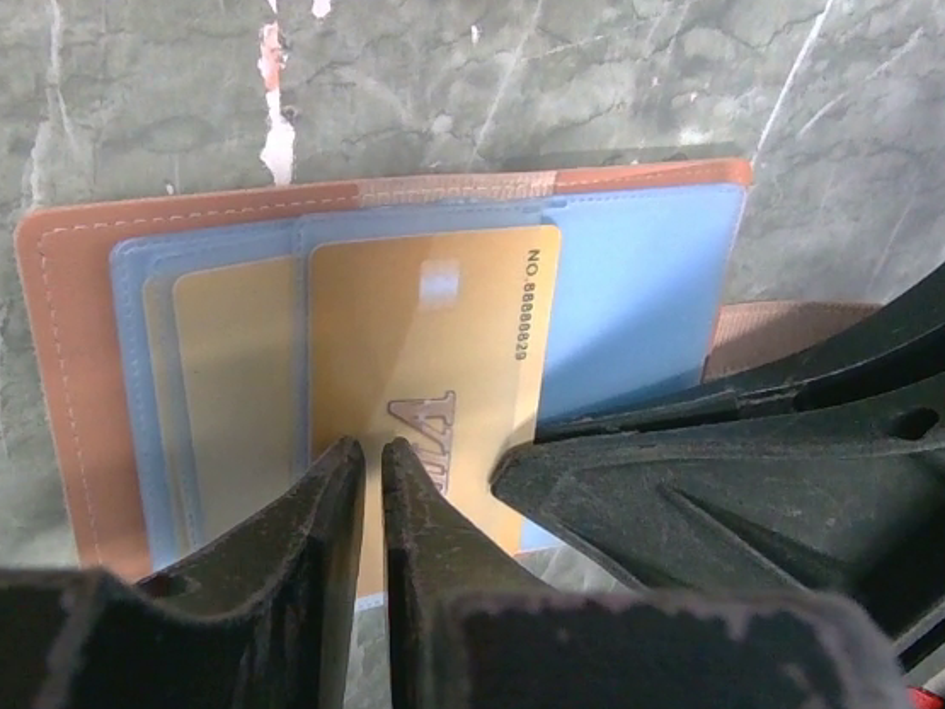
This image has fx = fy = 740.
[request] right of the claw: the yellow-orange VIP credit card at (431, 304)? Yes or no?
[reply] Yes
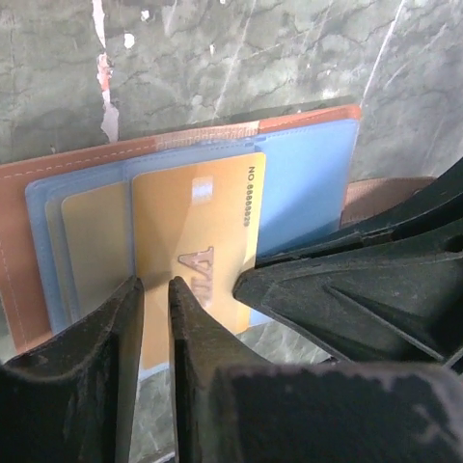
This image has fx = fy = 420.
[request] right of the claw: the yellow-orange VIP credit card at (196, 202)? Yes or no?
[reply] Yes
